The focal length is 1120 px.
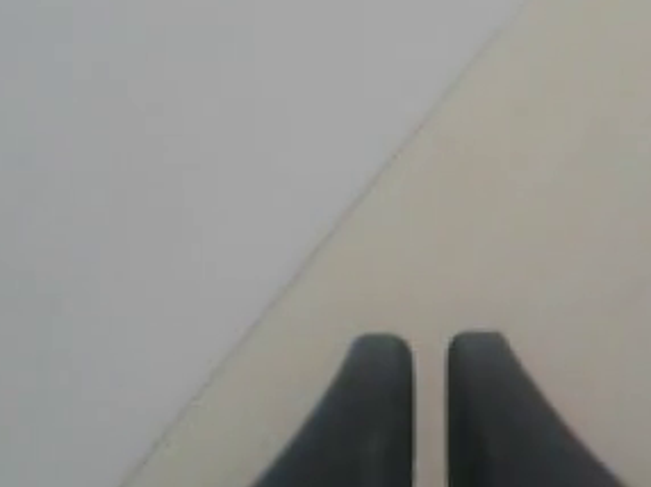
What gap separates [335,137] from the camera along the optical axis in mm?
489

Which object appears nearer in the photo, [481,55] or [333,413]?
[333,413]

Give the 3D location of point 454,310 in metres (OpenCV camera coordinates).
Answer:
(0.056, 0.029, 0.490)

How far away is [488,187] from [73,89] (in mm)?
237

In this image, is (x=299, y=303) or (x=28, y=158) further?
(x=299, y=303)

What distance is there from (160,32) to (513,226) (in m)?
0.206

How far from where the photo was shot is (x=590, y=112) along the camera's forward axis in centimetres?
55.8

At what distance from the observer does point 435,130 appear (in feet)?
1.887

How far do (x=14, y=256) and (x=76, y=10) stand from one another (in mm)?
82

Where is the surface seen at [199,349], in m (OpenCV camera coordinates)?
(-0.050, 0.042, 0.462)

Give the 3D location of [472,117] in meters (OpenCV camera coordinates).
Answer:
(0.076, -0.066, 0.576)

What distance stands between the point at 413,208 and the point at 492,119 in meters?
0.072

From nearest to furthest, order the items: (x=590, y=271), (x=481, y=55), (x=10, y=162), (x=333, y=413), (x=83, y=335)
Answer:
(x=333, y=413), (x=10, y=162), (x=83, y=335), (x=590, y=271), (x=481, y=55)

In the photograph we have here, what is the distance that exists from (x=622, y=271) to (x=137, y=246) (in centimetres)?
20.8

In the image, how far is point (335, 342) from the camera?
492 millimetres

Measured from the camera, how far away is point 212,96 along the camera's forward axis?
0.416 meters

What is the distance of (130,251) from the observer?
41.3 centimetres

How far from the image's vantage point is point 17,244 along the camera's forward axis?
0.370 metres

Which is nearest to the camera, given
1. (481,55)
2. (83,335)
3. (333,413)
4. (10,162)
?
(333,413)

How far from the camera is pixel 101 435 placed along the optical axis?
437 millimetres

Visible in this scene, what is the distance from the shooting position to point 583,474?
8.6 cm

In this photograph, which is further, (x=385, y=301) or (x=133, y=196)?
(x=385, y=301)

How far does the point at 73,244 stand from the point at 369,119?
165mm
